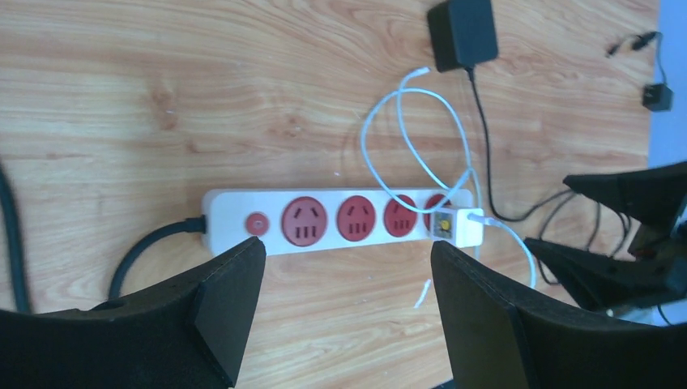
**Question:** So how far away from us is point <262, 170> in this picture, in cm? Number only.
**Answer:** 26.8

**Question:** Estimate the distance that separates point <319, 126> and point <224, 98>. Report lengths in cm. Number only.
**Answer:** 7.8

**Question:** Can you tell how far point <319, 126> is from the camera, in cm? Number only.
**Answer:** 29.0

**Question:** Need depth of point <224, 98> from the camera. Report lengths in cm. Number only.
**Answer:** 25.0

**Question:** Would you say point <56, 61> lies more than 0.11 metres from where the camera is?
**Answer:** Yes

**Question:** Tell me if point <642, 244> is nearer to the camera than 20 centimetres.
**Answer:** No

